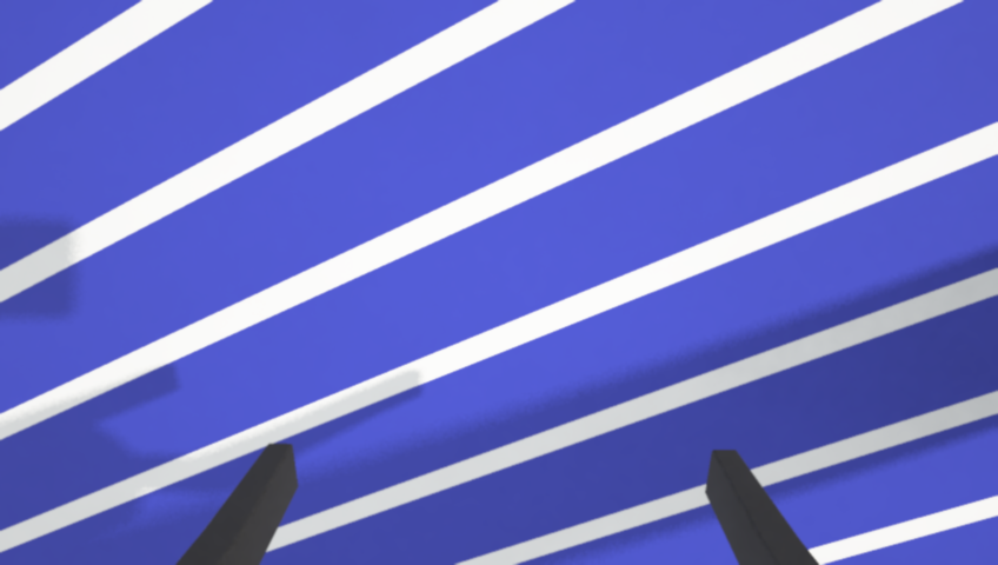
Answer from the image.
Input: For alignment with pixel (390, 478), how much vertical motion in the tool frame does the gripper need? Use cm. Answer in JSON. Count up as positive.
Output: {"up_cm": -9.8}
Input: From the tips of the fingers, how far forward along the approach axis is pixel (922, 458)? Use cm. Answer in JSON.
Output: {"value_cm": 10.4}
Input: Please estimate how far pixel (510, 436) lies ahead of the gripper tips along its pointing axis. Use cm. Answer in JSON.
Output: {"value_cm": 11.3}
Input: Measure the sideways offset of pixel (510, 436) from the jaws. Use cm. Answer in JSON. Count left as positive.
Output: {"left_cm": -0.3}
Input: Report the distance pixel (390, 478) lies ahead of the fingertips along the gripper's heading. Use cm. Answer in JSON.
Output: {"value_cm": 11.7}
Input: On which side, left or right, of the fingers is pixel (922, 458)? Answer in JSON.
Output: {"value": "right"}
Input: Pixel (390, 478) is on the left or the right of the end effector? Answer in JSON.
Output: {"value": "left"}
